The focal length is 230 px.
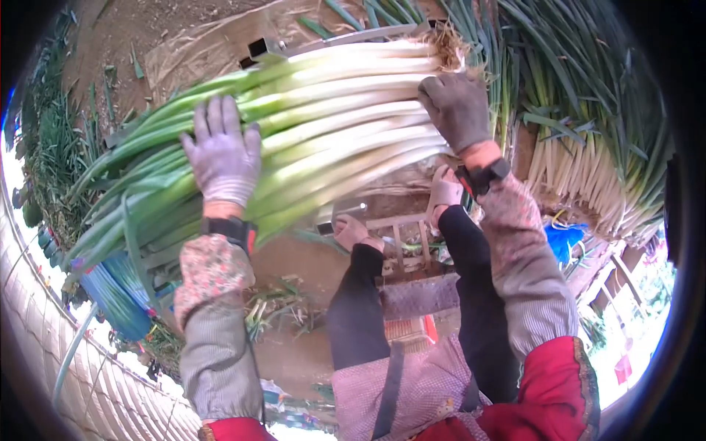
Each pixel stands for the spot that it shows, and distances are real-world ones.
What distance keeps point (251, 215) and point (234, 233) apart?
9.7cm

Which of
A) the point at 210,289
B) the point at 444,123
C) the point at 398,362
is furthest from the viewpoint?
the point at 398,362

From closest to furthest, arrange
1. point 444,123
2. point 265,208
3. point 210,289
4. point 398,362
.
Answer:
point 210,289
point 444,123
point 265,208
point 398,362

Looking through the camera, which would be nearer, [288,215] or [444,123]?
[444,123]

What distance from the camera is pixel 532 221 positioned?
207 mm

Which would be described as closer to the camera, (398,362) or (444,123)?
(444,123)

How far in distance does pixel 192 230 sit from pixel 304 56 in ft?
1.104

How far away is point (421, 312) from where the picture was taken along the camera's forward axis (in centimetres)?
72.0

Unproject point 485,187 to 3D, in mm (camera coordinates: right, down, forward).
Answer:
(197, -32, 255)

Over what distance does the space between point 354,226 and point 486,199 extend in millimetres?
600

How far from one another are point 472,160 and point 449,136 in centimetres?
4.6

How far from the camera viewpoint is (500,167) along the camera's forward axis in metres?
0.230

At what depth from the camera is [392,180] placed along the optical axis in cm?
74.6

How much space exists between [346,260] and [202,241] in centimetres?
77.0

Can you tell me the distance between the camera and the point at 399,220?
788 millimetres

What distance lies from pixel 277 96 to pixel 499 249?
0.379 m

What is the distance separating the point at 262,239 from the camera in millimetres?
379

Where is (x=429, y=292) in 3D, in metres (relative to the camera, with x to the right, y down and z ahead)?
(0.304, 0.269, 0.673)

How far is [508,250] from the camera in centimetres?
22.8

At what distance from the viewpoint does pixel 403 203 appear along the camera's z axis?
803 mm

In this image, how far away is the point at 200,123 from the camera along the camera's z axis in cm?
26.2

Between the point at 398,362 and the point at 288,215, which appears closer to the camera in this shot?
the point at 288,215

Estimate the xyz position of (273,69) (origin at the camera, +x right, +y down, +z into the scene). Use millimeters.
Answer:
(-99, -218, 285)
